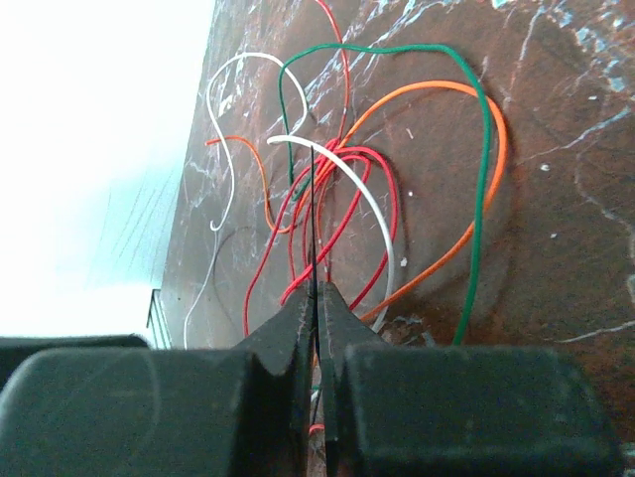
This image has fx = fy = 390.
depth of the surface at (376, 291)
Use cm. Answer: 14.5cm
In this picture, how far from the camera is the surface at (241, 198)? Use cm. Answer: 30.1cm
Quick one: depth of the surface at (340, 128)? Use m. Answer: 0.184m
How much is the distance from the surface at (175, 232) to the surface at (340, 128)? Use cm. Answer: 45.3cm
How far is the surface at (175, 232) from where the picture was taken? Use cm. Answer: 57.5cm
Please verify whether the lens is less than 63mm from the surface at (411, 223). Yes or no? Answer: no
